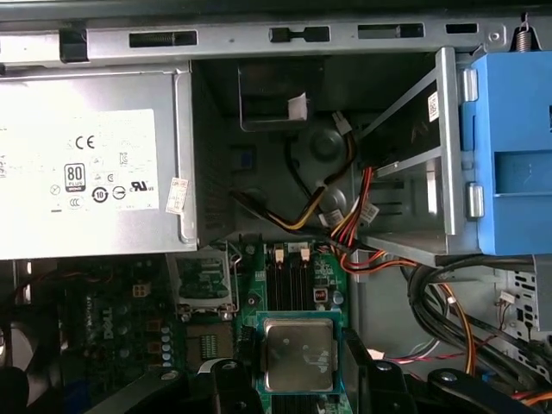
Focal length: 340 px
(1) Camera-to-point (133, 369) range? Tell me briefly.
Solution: Roughly 11.1 in from the viewpoint.
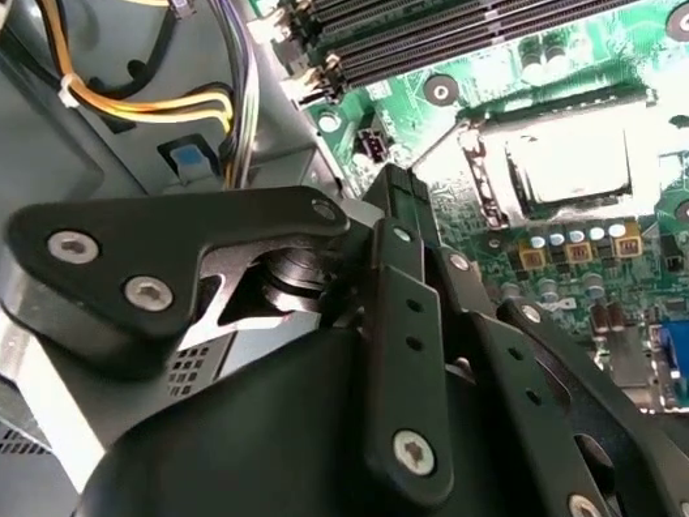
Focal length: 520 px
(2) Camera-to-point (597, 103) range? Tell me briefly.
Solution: Roughly 6.4 in from the viewpoint.
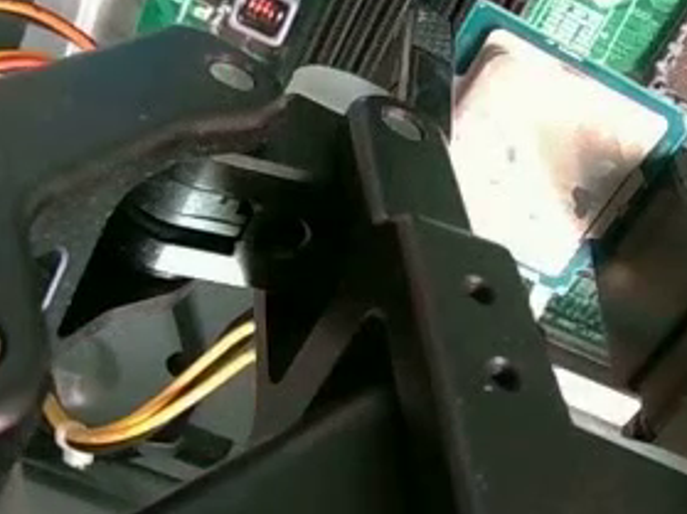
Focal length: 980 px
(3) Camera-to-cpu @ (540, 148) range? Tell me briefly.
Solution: Roughly 5.6 in from the viewpoint.
